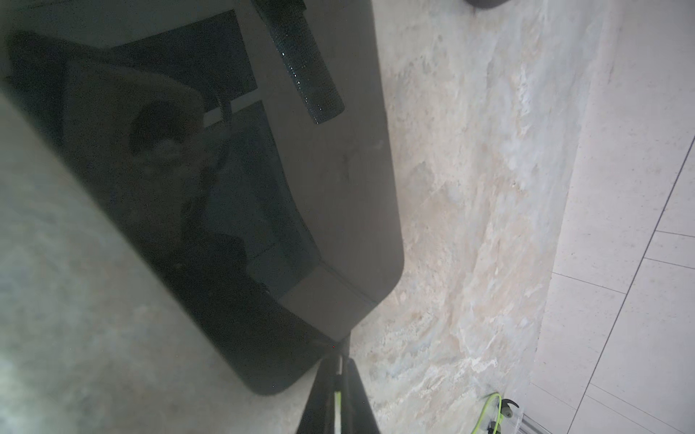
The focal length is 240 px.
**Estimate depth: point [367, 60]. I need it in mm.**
73mm

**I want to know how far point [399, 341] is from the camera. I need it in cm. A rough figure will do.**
12cm

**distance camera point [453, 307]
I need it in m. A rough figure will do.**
0.15m

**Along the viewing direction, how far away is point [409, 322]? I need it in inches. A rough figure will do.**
5in

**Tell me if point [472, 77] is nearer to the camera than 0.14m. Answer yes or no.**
yes

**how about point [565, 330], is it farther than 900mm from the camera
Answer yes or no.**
no

